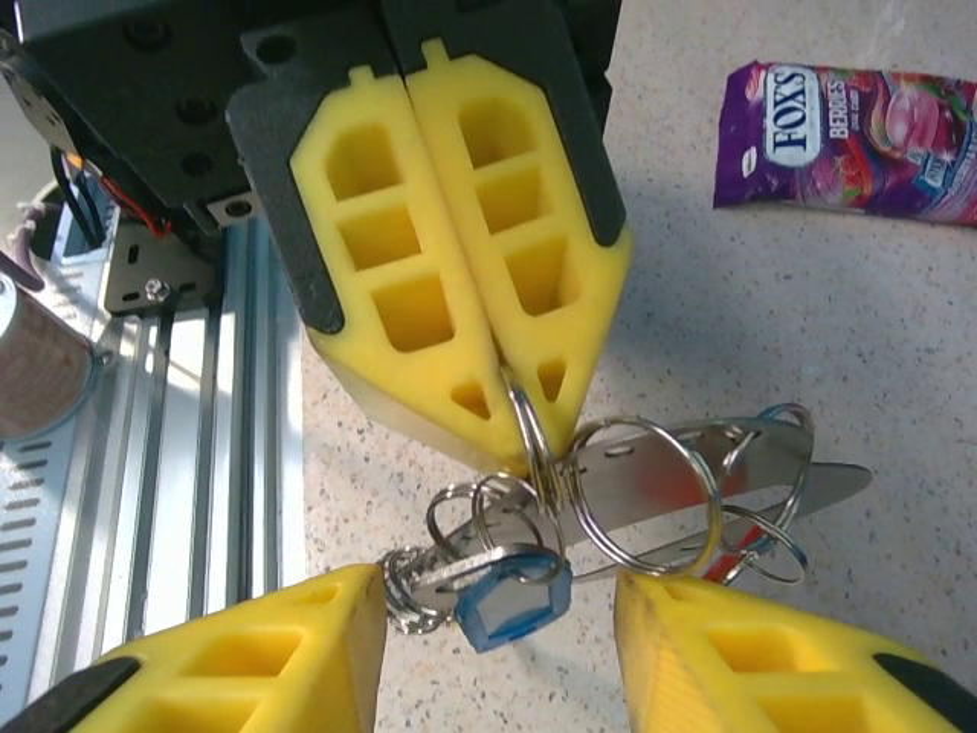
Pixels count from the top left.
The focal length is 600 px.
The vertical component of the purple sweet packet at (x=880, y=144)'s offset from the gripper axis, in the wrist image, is four centimetres up.
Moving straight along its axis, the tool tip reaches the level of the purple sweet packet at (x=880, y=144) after thirty-three centimetres.
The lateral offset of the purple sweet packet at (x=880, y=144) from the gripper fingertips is twenty-four centimetres to the right.
